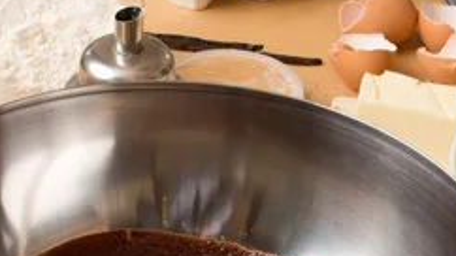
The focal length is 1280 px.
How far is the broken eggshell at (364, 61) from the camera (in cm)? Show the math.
Endpoints: (335, 73), (387, 38)
Real span ≈ 5.2 cm
Span in the image = √((387 - 335)² + (73 - 38)²) = 63 px
Depth = focal length × real span / span in the image = 1280 × 5.2 / 63 = 105.7 cm
